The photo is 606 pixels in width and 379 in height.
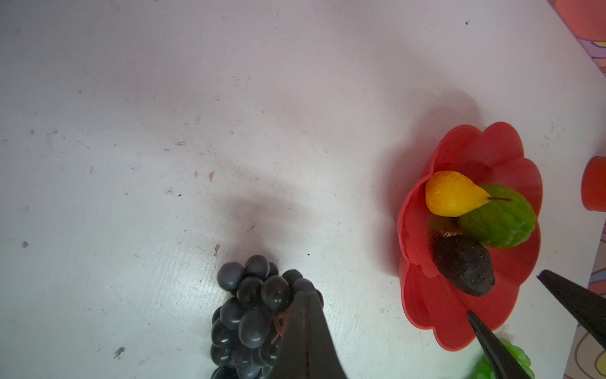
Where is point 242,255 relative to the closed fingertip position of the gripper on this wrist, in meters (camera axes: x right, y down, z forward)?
(-0.060, 0.012, 0.112)

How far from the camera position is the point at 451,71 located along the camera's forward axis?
11.01 inches

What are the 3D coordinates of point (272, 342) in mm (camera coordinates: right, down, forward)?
(-22, 100, 144)

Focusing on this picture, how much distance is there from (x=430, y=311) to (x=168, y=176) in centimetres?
31.5

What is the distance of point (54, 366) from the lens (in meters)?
0.164

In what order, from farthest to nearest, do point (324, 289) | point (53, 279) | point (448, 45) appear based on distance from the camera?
point (448, 45)
point (324, 289)
point (53, 279)

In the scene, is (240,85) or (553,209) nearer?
(240,85)

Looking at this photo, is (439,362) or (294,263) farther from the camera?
(439,362)

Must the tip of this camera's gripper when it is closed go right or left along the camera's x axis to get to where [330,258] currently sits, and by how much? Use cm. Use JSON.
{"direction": "right", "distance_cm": 3.0}

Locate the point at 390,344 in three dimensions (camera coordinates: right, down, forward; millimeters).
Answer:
(115, 198, 283)

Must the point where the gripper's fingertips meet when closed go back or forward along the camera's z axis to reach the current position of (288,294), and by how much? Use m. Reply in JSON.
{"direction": "forward", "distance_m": 0.059}

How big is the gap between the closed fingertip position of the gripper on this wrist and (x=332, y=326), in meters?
0.190

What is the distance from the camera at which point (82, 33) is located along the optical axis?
0.154 m

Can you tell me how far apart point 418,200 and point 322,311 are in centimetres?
24.1

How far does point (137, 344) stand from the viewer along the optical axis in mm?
182

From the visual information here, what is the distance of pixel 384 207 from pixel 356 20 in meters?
0.198

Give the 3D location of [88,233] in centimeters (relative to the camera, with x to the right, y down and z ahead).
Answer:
(-16.8, 3.5, 16.4)

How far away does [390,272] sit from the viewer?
0.893ft

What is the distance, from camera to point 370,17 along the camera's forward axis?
0.763 ft

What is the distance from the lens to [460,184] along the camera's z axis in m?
0.236

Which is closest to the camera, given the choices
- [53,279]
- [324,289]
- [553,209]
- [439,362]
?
[53,279]

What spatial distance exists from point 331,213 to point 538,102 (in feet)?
1.351

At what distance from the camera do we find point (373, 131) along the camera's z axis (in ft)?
0.805

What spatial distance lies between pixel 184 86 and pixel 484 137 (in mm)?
320

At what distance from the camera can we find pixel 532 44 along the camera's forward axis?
0.335 meters

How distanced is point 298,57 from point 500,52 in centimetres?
32.0

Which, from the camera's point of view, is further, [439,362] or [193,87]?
[439,362]
